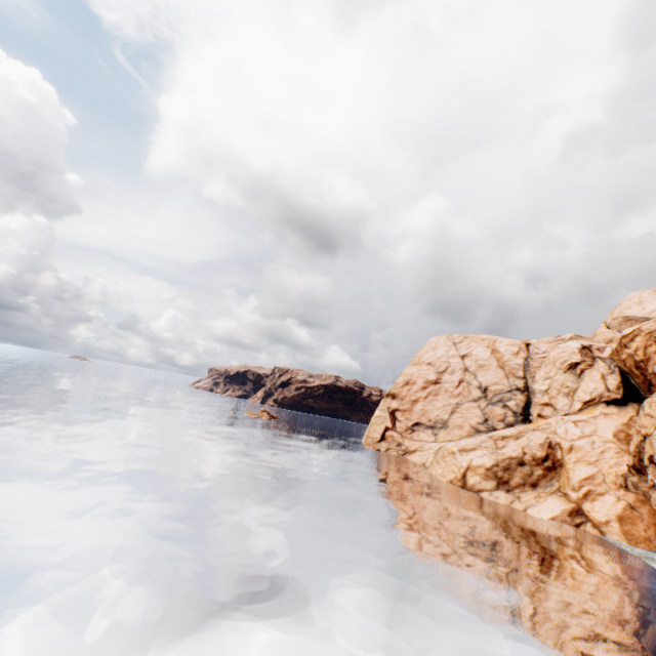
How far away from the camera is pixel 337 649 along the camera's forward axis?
36.5ft

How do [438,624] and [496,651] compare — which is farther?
[438,624]

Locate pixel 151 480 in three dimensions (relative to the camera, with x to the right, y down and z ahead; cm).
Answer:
(-1284, 1106, 2383)

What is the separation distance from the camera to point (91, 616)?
35.0 feet

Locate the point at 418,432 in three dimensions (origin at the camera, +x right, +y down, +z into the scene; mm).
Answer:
(18305, 20994, 66188)

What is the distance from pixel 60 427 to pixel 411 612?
1480 inches

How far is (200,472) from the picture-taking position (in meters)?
27.9

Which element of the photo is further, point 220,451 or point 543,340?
point 543,340

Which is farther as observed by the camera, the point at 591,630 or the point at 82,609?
the point at 591,630

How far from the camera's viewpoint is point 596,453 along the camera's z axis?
1428 inches

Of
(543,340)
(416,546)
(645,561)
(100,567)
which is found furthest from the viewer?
(543,340)

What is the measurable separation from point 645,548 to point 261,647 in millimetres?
36158

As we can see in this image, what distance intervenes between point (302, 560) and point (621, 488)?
35.3 metres

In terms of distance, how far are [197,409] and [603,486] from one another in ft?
225

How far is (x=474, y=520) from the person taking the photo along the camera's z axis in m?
28.3

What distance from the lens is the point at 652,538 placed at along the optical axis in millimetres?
29453

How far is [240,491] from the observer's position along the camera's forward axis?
24.9 metres

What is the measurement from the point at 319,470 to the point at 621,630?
25275 mm

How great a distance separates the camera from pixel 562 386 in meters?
48.8

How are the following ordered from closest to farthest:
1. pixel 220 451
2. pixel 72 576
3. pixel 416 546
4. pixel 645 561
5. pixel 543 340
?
pixel 72 576, pixel 416 546, pixel 645 561, pixel 220 451, pixel 543 340

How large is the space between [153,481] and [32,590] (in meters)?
12.8

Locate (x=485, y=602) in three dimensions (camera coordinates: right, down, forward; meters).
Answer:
(7.53, 13.11, 15.69)

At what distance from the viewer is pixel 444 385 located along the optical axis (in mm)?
70500
